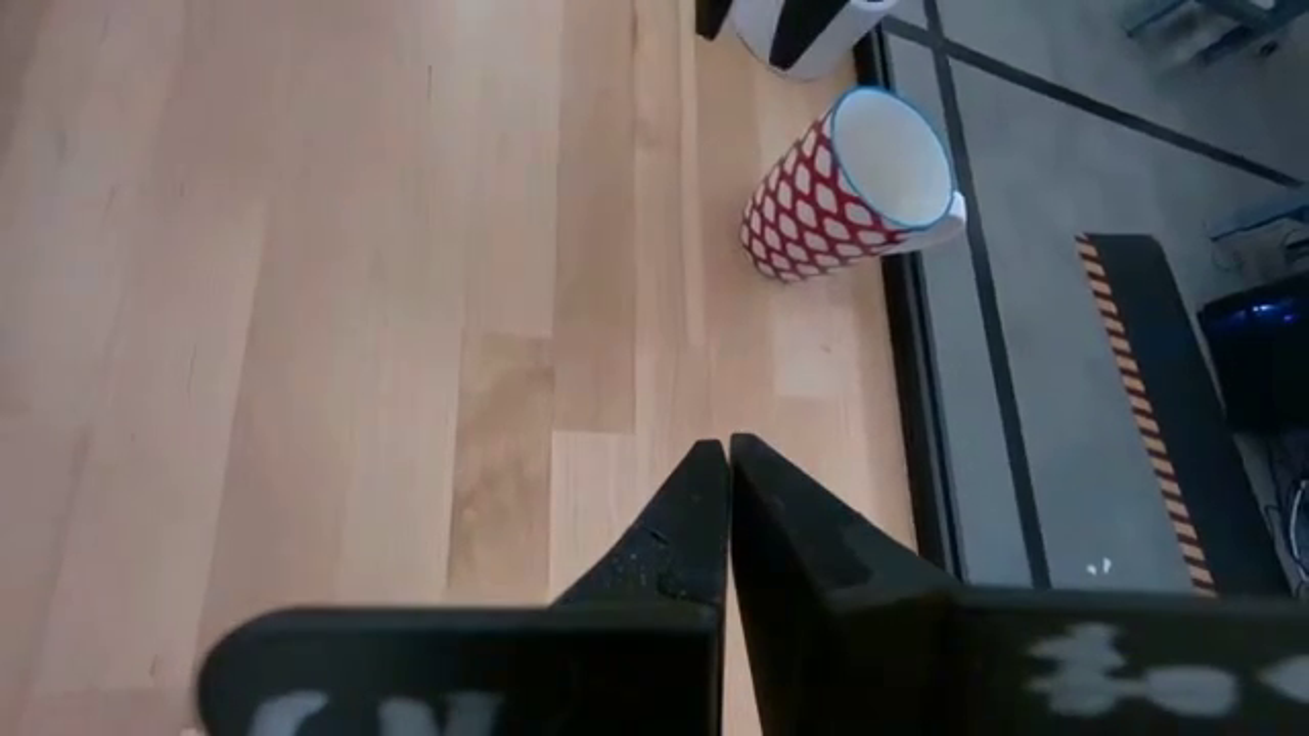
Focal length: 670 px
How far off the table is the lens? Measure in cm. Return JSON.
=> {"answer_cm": 32.0}
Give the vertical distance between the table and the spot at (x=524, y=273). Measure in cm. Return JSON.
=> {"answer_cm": 0.0}
